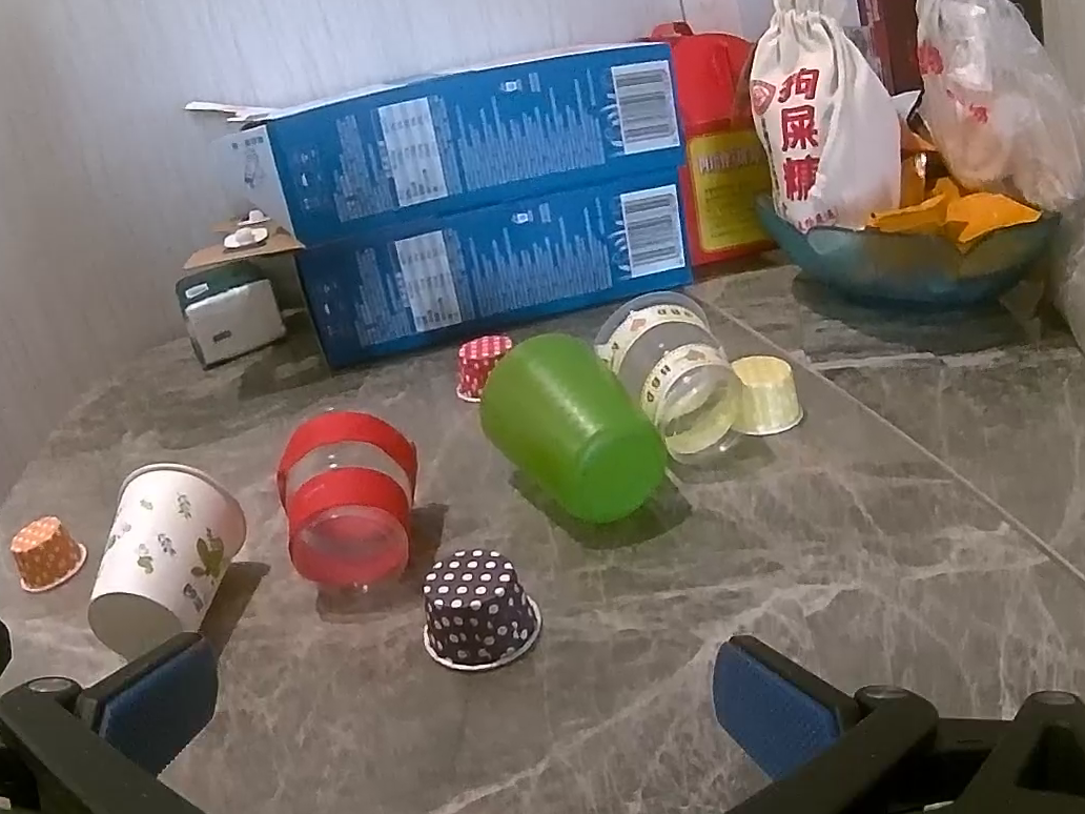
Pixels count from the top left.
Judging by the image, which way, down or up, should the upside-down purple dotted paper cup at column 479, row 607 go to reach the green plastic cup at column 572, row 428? up
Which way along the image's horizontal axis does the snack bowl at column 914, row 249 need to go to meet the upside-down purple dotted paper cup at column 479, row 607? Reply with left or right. left
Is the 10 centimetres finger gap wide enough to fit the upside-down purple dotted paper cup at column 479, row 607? Yes.
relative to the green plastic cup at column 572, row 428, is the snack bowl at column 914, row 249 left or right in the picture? right
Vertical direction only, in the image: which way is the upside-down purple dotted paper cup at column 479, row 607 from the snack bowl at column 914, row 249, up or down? down
